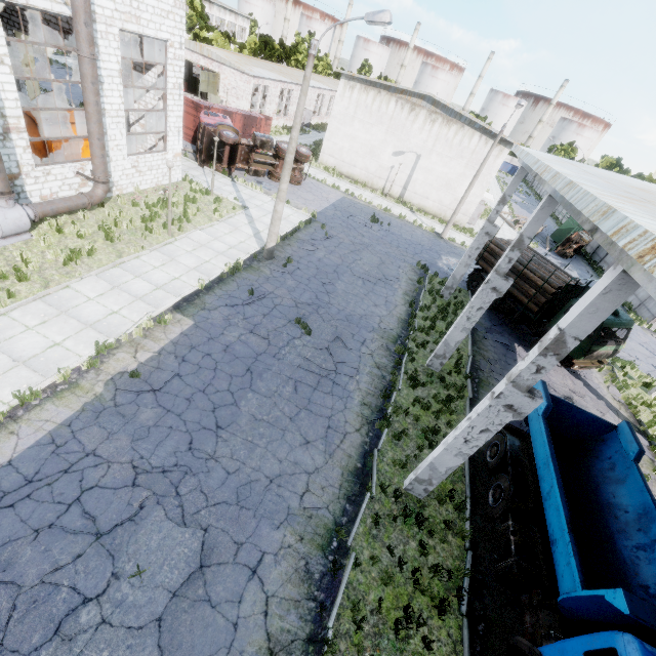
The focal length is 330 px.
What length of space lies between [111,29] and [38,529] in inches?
707

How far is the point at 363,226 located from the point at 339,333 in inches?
535

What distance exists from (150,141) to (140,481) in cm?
2047

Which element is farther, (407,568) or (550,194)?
(550,194)

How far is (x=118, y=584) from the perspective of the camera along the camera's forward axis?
6301mm

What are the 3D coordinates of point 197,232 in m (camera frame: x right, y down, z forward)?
(-6.67, -4.89, 16.75)

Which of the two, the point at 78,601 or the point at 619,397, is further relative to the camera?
the point at 619,397

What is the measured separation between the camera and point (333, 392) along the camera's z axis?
38.1 feet

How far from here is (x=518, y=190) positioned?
6900cm

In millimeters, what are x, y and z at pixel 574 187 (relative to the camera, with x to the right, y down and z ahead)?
(4923, -2815, 6551)

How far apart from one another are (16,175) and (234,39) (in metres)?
53.8

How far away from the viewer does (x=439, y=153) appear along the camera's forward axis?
98.9ft

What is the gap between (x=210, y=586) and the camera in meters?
6.69

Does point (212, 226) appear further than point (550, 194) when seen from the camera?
Yes

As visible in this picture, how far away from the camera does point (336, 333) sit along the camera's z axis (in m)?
14.0

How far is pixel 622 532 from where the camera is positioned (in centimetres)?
819

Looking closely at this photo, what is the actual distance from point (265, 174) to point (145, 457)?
24655 mm

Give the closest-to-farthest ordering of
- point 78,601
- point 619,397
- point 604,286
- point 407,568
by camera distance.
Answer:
point 604,286, point 78,601, point 407,568, point 619,397

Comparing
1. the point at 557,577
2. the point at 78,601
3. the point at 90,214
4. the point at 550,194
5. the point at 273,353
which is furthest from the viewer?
the point at 90,214

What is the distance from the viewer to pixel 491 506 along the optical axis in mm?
9609

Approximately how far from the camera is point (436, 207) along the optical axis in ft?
107

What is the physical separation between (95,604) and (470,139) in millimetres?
35637

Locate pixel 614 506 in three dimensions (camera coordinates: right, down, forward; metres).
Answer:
(7.61, 4.75, 8.71)
